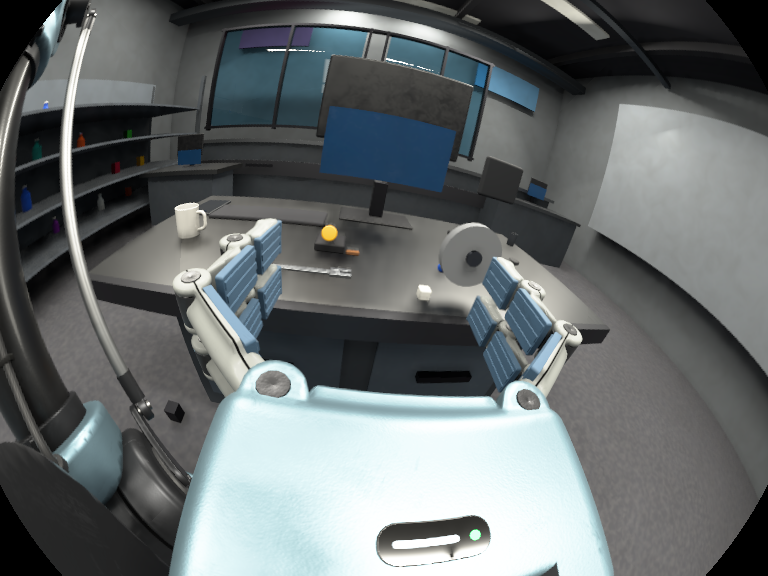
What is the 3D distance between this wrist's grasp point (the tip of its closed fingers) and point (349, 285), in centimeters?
47.0

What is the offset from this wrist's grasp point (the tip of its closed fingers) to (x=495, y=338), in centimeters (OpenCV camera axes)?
(5.9, 3.5, -2.0)

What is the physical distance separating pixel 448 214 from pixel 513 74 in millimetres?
3843

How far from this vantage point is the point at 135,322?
113.6cm

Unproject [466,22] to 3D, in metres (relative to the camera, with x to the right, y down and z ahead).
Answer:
(1.411, -4.542, 2.611)

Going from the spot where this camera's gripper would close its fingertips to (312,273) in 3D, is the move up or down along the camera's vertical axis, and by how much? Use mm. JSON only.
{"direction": "up", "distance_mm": 28}

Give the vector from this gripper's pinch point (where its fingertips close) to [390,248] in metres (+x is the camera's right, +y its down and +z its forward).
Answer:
(0.022, -0.124, 0.717)

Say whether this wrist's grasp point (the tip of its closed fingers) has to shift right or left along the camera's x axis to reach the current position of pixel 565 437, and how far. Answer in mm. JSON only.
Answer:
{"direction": "right", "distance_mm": 43}

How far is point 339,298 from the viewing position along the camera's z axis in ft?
1.828

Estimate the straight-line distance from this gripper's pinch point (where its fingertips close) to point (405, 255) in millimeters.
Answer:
699

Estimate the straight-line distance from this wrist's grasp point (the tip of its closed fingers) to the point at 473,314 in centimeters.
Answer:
6.2

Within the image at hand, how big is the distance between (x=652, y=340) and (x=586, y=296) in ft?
4.407

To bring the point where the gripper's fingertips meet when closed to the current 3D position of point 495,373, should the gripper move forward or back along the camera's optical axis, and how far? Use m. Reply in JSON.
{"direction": "back", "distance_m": 0.027}

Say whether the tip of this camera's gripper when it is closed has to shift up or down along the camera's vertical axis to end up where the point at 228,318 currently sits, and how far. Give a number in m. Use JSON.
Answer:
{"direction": "down", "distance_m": 0.016}

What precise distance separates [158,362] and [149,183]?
8.202ft

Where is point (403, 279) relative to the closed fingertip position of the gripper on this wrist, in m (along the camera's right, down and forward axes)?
(0.052, -0.014, 0.541)

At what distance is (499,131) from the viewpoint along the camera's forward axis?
14.416ft

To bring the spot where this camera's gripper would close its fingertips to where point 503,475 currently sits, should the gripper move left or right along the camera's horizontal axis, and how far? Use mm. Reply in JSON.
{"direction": "right", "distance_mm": 23}

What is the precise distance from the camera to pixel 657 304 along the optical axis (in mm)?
2273

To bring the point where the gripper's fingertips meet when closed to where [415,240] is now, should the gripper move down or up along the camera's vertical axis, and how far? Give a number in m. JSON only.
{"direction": "up", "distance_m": 0.176}
